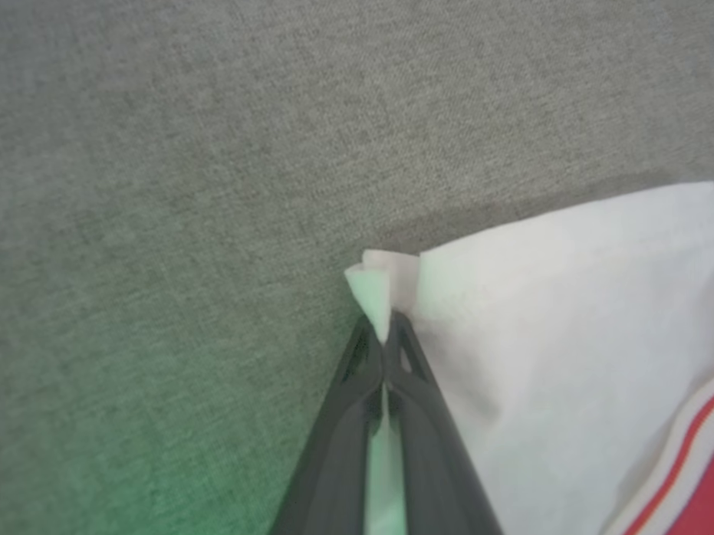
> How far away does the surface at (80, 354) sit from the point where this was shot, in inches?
3.5
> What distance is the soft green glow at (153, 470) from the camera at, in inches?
3.5
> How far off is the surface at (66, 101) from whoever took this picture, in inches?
3.6
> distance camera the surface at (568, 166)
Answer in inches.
4.2
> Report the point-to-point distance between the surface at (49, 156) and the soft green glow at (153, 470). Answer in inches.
3.0
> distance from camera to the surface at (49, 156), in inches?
3.6
